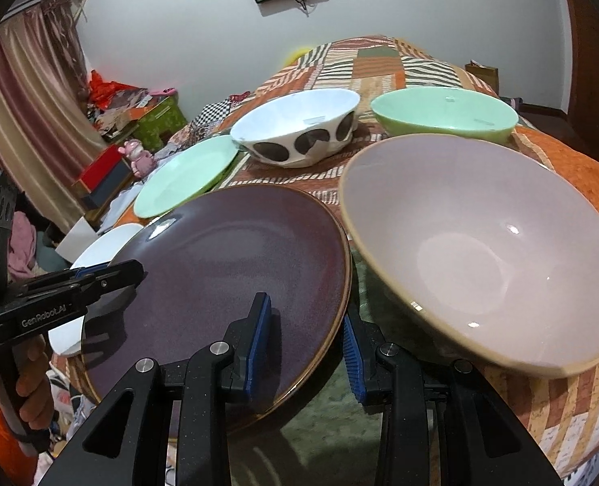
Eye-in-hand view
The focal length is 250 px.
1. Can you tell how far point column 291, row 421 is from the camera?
~8.8 centimeters.
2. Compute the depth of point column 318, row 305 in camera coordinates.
~11.1 centimeters.
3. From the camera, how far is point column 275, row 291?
~13.3 centimeters.
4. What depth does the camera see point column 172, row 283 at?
~16.3 centimeters.
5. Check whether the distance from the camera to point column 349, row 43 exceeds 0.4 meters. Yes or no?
Yes.
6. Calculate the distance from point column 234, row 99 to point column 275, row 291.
~111.1 centimeters.
